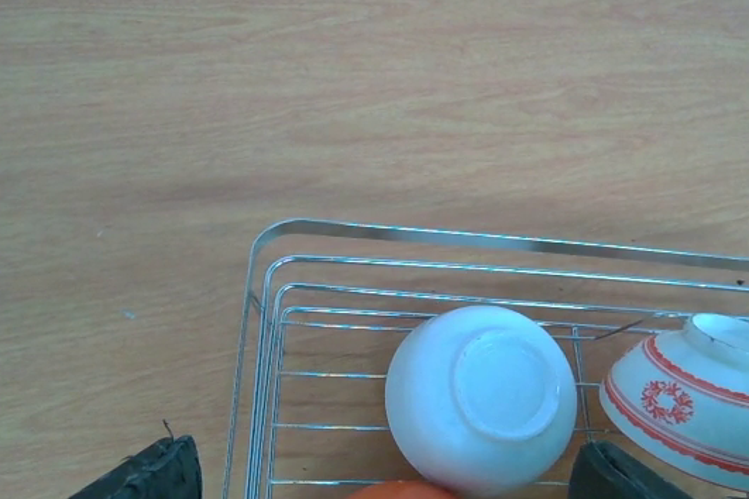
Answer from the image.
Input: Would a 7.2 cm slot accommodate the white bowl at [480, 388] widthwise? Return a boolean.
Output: false
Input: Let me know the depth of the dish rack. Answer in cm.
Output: 37.3 cm
